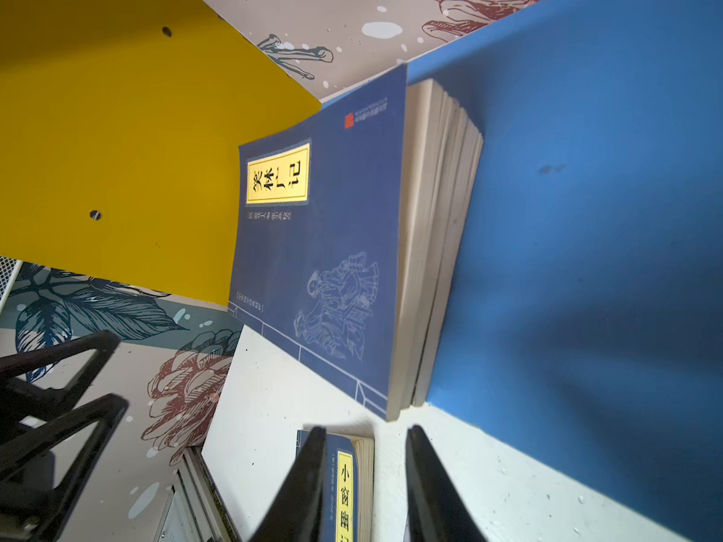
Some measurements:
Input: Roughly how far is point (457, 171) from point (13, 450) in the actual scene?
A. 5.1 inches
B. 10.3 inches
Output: B
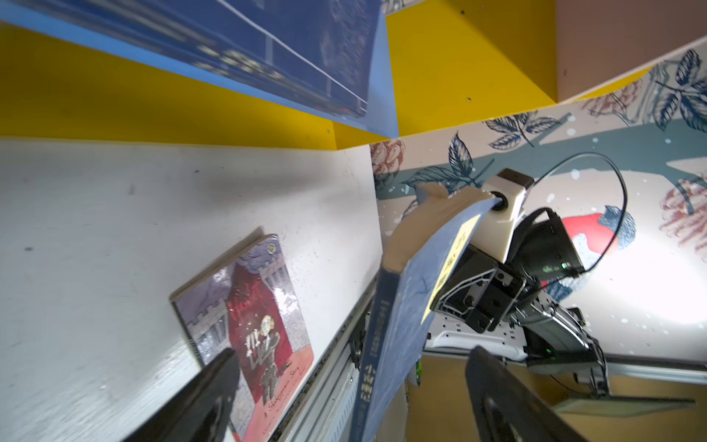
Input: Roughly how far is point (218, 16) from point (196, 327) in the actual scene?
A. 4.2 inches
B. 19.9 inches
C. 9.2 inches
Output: C
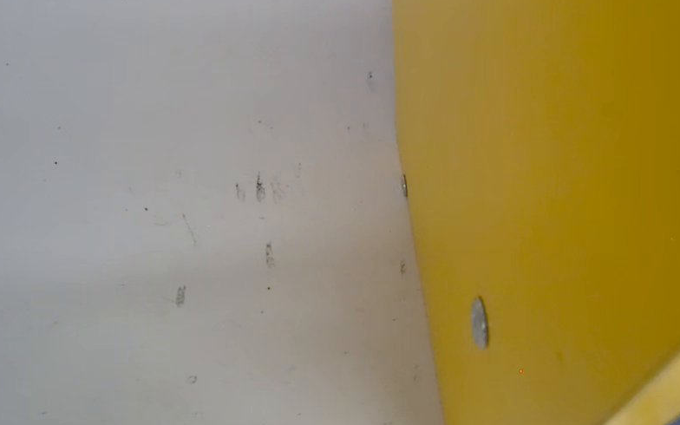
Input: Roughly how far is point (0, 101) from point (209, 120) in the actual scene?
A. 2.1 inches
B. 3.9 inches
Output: B
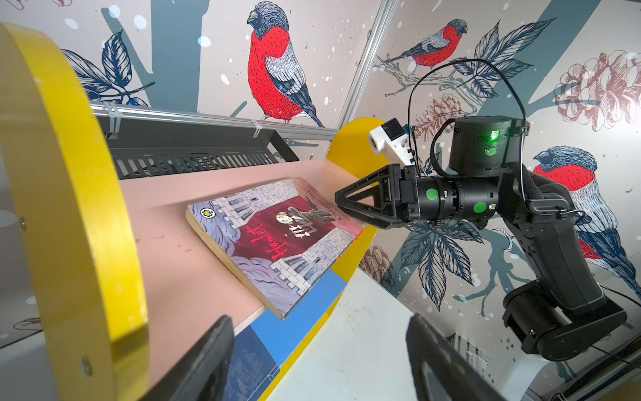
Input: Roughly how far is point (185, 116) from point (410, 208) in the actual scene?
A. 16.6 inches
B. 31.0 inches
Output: A
